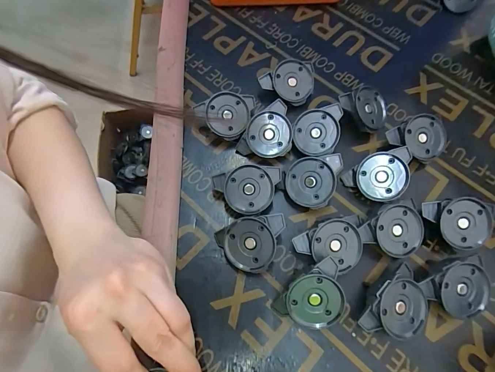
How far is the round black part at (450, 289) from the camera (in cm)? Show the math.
Opposite edges: (418, 285), (490, 286)
Actual size ≈ 5.6 cm
Size in the image = √((490 − 418)² + (286 − 285)²) = 72 px
Focal length ≈ 290 px
Depth = focal length × actual size / size in the image = 290 × 5.6 / 72 = 22.6 cm
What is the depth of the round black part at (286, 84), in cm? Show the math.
Opposite edges: (257, 80), (314, 80)
Actual size ≈ 5.8 cm
Size in the image = 314 − 257 = 57 px
Depth = focal length × actual size / size in the image = 290 × 5.8 / 57 = 29.5 cm
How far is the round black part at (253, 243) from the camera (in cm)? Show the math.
Opposite edges: (214, 233), (281, 232)
Actual size ≈ 5.4 cm
Size in the image = √((281 − 214)² + (233 − 232)²) = 67 px
Depth = focal length × actual size / size in the image = 290 × 5.4 / 67 = 23.4 cm
